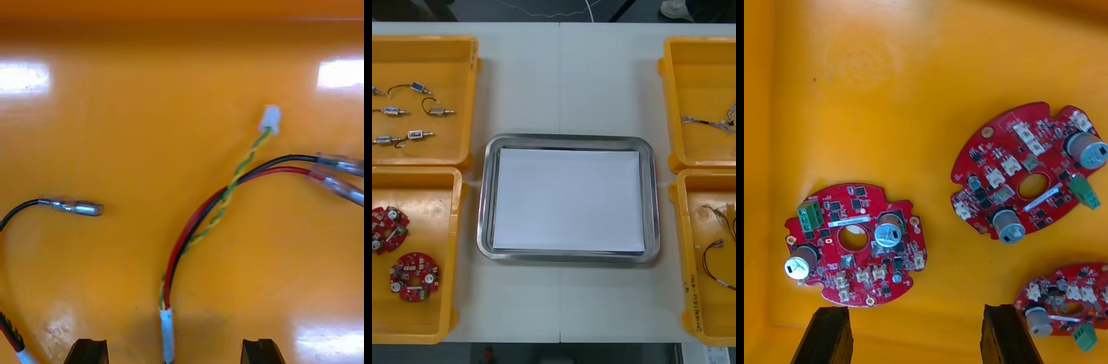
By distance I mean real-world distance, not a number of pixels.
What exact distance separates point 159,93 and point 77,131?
0.100ft

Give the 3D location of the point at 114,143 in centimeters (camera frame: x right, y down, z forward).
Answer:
(-2.3, -1.3, 10.3)

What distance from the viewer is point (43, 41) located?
98 millimetres

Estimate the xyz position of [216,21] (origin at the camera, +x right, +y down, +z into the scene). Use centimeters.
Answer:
(1.1, -5.0, 9.7)

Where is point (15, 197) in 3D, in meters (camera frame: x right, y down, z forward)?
(-0.060, 0.006, 0.107)

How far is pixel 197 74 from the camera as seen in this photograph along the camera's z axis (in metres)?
0.10

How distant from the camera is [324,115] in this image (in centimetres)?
10.2

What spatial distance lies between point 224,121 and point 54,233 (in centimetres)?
7.4

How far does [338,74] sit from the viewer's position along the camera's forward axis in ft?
0.33

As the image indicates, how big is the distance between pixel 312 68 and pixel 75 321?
12.7cm

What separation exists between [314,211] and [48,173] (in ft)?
0.31

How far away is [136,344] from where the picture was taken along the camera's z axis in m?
0.12

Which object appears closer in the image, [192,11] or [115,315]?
[192,11]

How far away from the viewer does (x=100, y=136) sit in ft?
0.34

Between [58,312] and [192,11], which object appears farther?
[58,312]

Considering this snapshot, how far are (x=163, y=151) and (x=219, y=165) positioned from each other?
2.0cm

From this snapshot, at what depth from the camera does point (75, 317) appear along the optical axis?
11.6 cm

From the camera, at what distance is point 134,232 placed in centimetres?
10.9

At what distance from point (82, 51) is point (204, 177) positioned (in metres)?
0.06

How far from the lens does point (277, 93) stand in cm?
10.1
